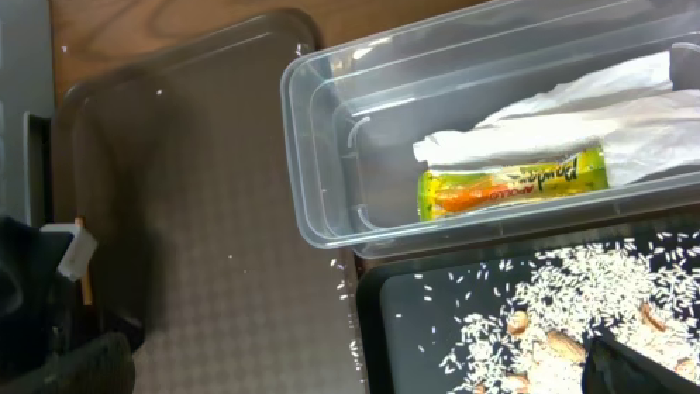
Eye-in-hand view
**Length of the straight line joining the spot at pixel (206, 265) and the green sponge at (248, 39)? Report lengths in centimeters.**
I'd need a view that shows the green sponge, and this one doesn't.

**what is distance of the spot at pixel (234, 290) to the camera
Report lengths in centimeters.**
40.8 centimetres.

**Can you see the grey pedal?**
Nope.

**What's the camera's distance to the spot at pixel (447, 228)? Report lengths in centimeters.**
31.1 centimetres.

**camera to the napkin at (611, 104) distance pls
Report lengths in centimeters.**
33.5 centimetres.

